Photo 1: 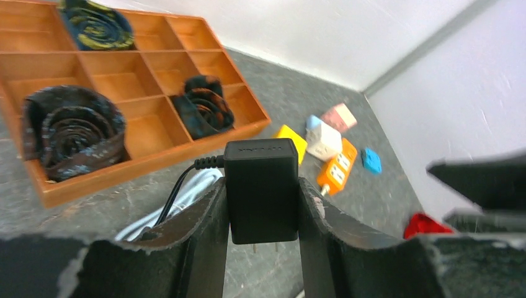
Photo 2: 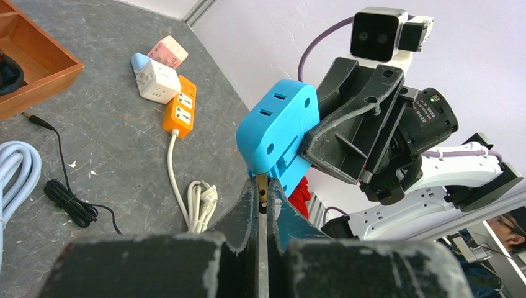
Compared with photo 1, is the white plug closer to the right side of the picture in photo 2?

no

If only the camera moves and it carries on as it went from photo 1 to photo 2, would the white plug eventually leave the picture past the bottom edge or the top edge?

the top edge

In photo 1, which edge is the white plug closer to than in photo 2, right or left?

right

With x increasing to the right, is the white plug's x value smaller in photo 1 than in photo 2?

no

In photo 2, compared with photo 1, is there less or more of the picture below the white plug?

more

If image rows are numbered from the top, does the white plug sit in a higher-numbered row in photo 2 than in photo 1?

no

